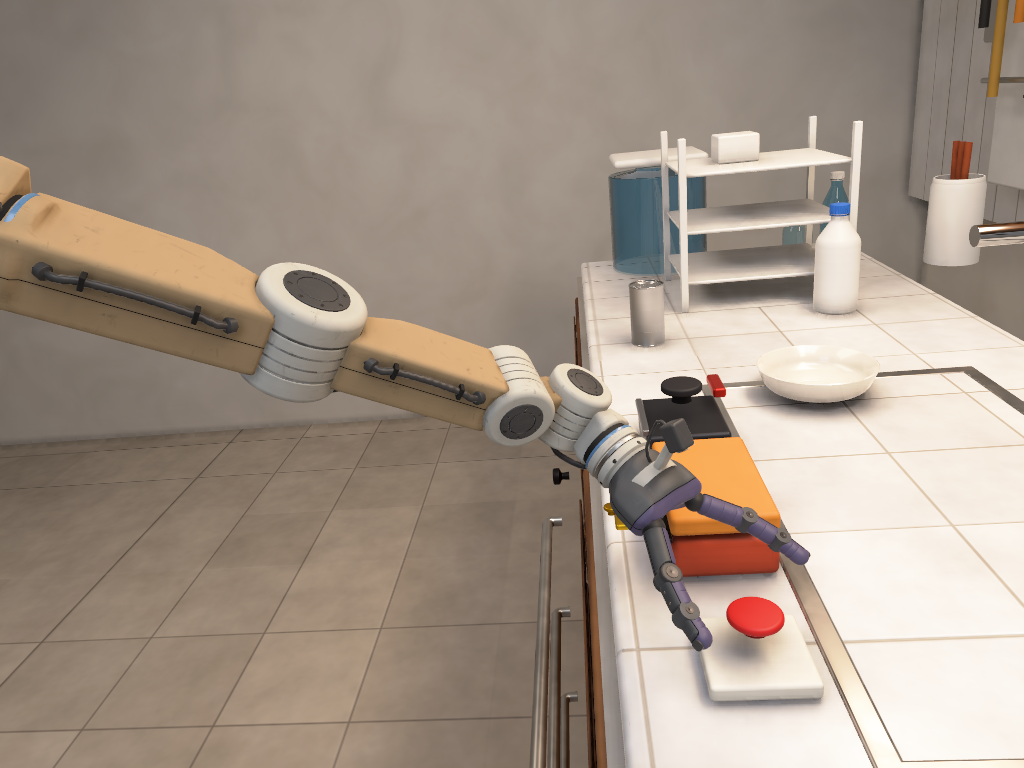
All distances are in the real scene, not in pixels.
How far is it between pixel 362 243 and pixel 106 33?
1.315 m

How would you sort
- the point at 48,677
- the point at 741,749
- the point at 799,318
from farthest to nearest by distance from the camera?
the point at 48,677 → the point at 799,318 → the point at 741,749

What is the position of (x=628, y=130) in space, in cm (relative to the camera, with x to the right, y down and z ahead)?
(47.9, -104.1, 313.2)

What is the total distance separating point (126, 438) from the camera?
149.16 inches

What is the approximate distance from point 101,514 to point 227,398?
82.8 centimetres

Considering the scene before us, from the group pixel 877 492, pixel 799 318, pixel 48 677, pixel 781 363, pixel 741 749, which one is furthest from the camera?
pixel 48 677

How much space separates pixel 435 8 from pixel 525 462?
1.841 meters

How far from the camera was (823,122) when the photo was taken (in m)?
3.073

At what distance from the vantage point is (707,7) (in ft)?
9.683

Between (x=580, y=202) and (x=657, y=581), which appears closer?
(x=657, y=581)

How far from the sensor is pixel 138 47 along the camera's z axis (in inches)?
123.56

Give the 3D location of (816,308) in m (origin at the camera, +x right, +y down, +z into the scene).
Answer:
(0.636, -0.158, 1.592)

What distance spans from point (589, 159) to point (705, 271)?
1595 mm

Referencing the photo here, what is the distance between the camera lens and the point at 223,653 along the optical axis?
2173 millimetres

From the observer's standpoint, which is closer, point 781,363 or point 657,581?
point 657,581

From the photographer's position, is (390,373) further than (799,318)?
No

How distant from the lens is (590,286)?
6.562 feet

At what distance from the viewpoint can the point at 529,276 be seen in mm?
3379

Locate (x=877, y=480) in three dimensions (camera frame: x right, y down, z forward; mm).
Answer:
(453, 120, 944)

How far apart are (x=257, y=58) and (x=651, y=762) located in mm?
3225

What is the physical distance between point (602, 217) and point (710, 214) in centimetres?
149.7

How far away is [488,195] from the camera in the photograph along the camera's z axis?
10.707 feet

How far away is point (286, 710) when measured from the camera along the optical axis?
1.939 meters
